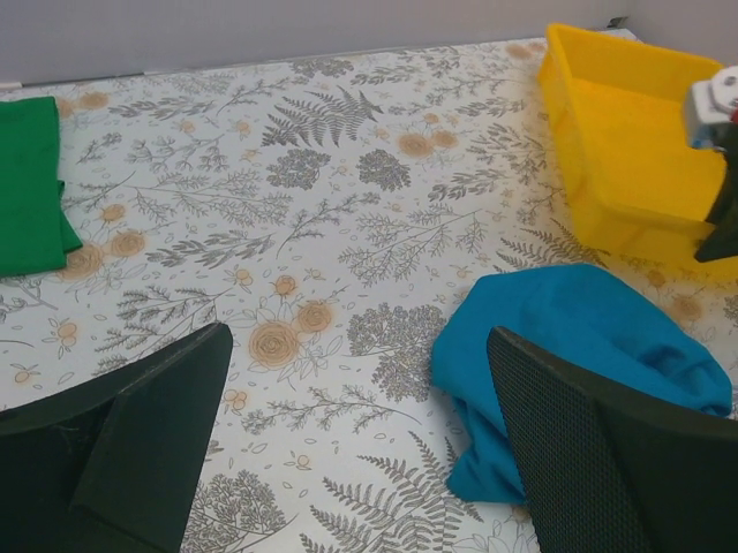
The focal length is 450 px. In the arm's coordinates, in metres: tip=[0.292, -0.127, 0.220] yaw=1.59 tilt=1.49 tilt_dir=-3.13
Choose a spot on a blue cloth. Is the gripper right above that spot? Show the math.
Blue cloth: at (572, 310)
Spot straight below the gripper: (311, 470)
Offset right in the picture ≈ 0.193 m
Offset up in the picture ≈ 0.115 m
Picture right, in the arm's axes = (cos(yaw), sin(yaw)) = (cos(1.59), sin(1.59)) = (-0.019, 1.000)
Picture up, in the arm's axes = (-sin(yaw), cos(yaw)) = (-1.000, -0.019)
Move = offset right · picture right + offset up · picture up = 0.193 · (-0.019, 1.000) + 0.115 · (-1.000, -0.019) = (-0.119, 0.191) m
Target = tip + move = (0.292, -0.127) + (-0.119, 0.191) = (0.173, 0.064) m
Distance to move = √((-0.119)² + 0.191²) = 0.225 m
Lined up (within 0.02 m)? 0.225 ≥ 0.02, so no
